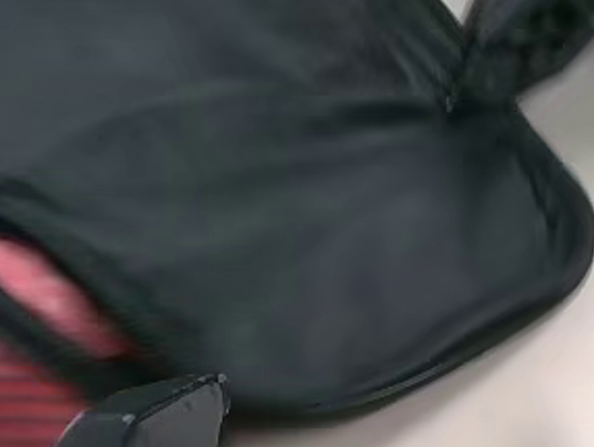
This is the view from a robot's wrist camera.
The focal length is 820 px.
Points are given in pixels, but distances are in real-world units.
Straight-line distance, point x=150, y=129 to point x=487, y=306?
about 99 millimeters
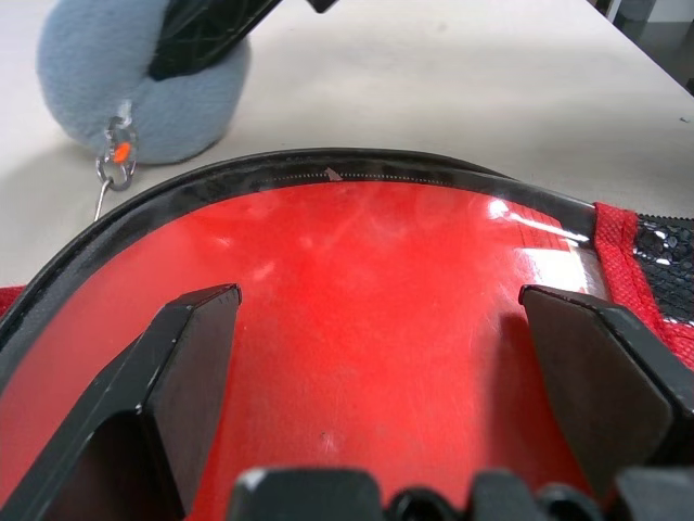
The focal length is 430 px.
Straight-line distance, point x=355, y=350 to point x=288, y=164?
about 74 millimeters
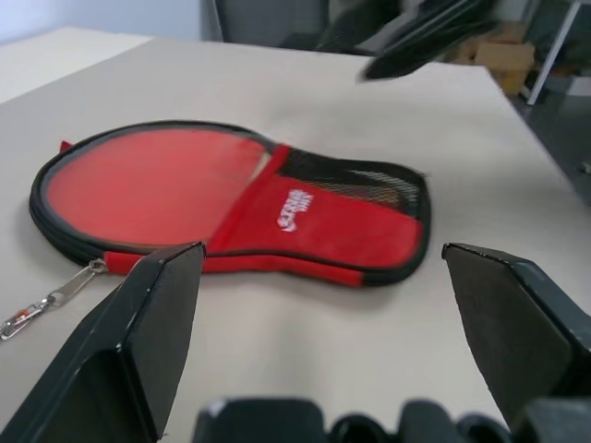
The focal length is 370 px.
Straight-line distance, point x=37, y=239 to point x=51, y=209?
about 21 millimeters
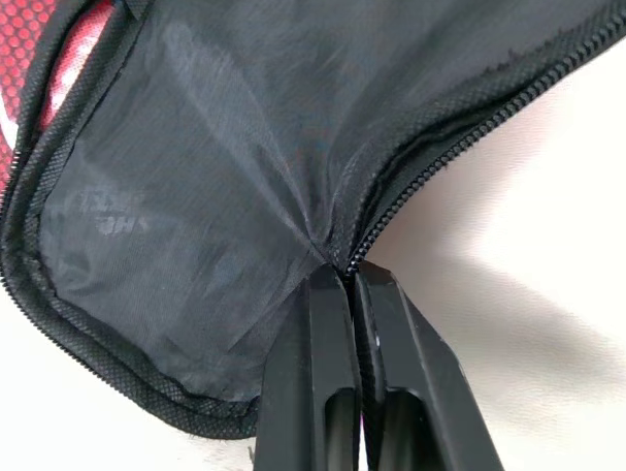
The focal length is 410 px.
Straight-line distance, point x=325, y=255 to point x=184, y=297?
about 45 millimeters
